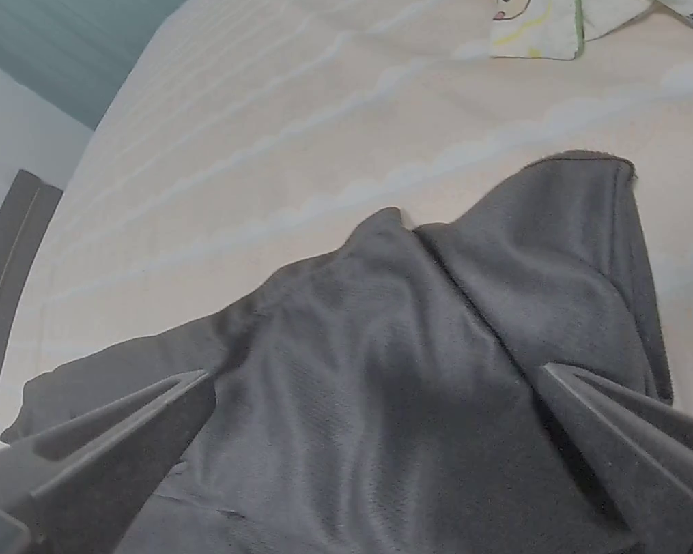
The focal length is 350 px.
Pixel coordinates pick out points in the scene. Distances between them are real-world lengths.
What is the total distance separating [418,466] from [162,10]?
6.241 feet

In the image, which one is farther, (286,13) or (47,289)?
(47,289)

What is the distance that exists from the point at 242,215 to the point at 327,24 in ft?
0.65

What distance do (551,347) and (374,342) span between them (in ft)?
0.20

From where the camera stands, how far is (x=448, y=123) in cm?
16.6

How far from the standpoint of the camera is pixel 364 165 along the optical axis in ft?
0.62

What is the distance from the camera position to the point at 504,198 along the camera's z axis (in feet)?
0.39

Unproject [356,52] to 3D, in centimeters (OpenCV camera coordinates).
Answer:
(0.6, -16.7, 23.0)

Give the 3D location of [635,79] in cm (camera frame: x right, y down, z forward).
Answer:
(13.1, -8.2, 11.2)

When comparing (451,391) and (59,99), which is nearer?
(451,391)

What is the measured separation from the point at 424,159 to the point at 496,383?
4.38 inches

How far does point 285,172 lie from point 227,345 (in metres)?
0.12

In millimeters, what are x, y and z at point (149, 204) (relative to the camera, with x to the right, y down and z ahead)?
(-213, -71, 350)

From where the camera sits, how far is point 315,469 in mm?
128

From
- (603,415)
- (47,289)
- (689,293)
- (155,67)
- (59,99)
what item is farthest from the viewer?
(59,99)

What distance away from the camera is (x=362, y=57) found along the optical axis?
0.22m

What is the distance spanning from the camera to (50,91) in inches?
63.08

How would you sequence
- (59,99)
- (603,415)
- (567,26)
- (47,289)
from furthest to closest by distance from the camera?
(59,99), (47,289), (567,26), (603,415)

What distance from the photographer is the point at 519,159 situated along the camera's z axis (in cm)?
13.8

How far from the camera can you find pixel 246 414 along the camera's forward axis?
6.26 inches

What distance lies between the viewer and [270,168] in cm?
24.1

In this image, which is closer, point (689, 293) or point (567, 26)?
point (689, 293)

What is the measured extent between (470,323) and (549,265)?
0.03 m
